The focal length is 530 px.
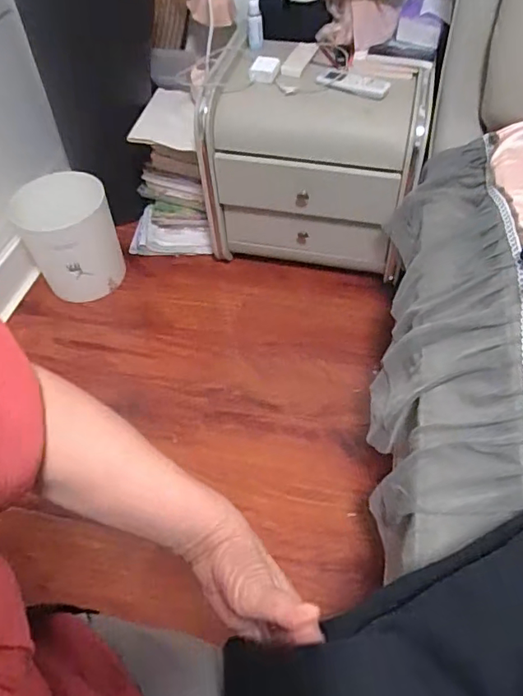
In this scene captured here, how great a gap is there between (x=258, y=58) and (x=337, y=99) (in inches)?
7.91

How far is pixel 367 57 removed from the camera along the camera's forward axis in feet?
3.471

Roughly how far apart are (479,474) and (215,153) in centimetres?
80.2

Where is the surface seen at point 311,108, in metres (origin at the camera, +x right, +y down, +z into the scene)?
(0.102, -0.494, 1.049)

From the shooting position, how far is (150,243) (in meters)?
1.410

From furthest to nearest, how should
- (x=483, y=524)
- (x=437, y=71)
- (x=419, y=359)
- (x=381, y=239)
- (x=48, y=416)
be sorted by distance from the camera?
(x=381, y=239) > (x=437, y=71) > (x=419, y=359) > (x=483, y=524) > (x=48, y=416)

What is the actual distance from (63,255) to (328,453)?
729 millimetres

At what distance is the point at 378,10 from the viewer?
1.042 m

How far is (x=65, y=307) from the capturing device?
4.395 ft

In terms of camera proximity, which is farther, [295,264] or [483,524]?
[295,264]

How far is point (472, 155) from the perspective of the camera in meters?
0.957

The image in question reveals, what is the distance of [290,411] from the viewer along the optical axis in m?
1.135

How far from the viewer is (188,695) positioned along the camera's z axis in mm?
443

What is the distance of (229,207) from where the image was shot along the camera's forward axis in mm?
1178

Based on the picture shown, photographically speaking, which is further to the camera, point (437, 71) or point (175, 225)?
point (175, 225)

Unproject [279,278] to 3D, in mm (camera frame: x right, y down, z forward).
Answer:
(45, -176, 1329)

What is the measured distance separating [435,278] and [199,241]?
0.702m

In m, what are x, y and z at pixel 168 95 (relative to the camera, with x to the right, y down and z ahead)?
(-0.239, -0.644, 1.308)

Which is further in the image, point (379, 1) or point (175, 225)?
point (175, 225)

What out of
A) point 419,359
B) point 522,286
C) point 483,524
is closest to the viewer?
point 483,524

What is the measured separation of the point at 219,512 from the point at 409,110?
0.894 m

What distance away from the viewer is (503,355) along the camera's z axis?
69.3cm

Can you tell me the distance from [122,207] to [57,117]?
0.934ft
